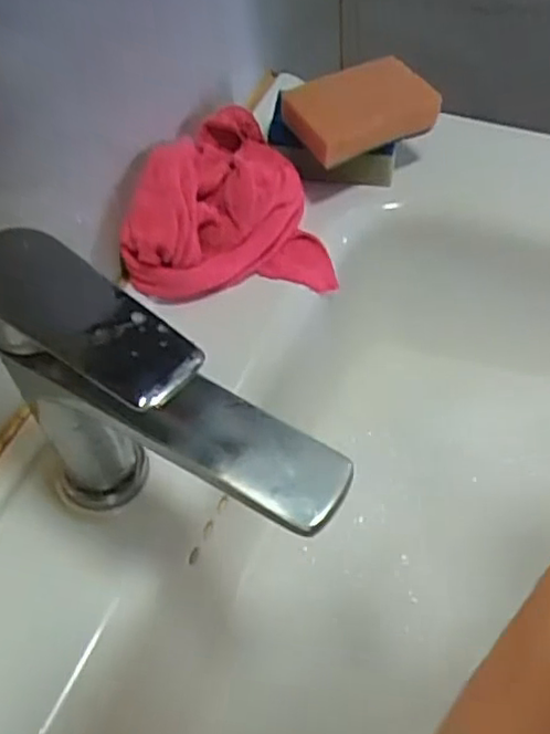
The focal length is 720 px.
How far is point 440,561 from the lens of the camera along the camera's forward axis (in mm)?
490

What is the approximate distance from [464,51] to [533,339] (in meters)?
0.36

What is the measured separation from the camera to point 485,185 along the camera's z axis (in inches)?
22.79

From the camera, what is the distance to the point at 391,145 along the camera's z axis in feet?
1.80

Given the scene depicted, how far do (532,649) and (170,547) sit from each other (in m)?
0.22

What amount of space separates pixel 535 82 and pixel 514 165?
291 millimetres

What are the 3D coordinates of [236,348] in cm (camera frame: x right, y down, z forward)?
(-2.9, -1.4, 55.7)

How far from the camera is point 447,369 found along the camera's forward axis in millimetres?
600

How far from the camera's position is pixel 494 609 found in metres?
0.47

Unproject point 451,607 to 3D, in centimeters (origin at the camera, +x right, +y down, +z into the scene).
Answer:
(11.8, 16.1, 47.0)

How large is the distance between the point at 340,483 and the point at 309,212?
336 mm

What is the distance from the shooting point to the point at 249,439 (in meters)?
0.29

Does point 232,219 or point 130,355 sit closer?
point 130,355

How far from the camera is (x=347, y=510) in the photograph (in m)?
0.52

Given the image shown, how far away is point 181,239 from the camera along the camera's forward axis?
0.48m

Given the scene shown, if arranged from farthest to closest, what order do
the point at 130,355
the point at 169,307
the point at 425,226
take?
the point at 425,226 > the point at 169,307 > the point at 130,355

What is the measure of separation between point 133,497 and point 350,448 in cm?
19.8

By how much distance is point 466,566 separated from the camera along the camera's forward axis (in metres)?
0.49

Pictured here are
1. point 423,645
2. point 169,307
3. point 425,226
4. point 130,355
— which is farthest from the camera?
point 425,226

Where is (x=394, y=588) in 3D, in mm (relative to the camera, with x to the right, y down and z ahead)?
(81, 150, 477)

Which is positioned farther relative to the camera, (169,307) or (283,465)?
(169,307)

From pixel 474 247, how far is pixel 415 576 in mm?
270

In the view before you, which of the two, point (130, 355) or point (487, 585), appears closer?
point (130, 355)
